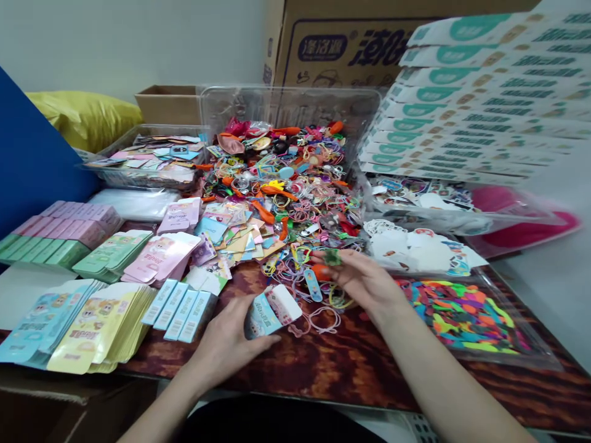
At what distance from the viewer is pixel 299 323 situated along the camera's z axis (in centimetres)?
37.6

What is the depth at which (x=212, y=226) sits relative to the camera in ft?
1.413

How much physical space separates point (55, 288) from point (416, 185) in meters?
0.923

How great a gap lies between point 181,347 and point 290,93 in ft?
2.770

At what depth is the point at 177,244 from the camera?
0.364 metres

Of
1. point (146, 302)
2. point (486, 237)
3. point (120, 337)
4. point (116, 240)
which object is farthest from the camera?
point (486, 237)

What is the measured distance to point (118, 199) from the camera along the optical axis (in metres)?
0.463

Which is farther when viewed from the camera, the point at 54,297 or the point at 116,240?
the point at 116,240

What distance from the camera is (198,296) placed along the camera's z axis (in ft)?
0.986

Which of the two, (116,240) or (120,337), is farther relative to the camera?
(116,240)

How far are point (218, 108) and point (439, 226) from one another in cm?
74.9

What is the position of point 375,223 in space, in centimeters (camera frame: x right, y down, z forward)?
(17.5, 0.5, 53.5)

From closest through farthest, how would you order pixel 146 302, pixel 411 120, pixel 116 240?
pixel 146 302
pixel 116 240
pixel 411 120

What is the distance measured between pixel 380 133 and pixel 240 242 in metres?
0.465

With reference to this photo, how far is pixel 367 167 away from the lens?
0.594m

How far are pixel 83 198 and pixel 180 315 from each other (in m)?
0.550

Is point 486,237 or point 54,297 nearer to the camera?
point 54,297

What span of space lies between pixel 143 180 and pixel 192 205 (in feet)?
0.759

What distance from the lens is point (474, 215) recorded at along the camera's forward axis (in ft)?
2.056

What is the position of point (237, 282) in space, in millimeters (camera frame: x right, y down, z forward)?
(-124, 174, 402)

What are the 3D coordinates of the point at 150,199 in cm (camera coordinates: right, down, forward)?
(-43.2, -8.9, 48.8)

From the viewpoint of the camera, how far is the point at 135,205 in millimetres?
459

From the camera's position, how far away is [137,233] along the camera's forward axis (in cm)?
36.3
